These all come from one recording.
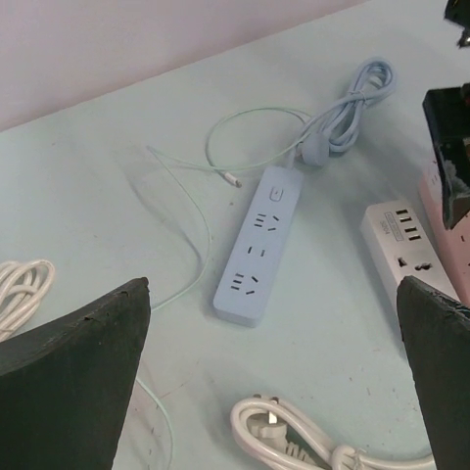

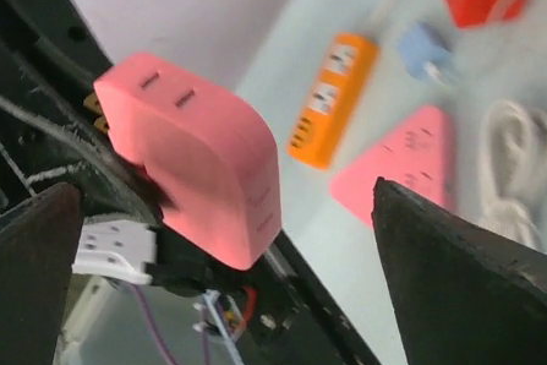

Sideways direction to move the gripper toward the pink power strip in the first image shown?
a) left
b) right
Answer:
b
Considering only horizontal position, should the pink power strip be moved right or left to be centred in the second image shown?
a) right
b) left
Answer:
a
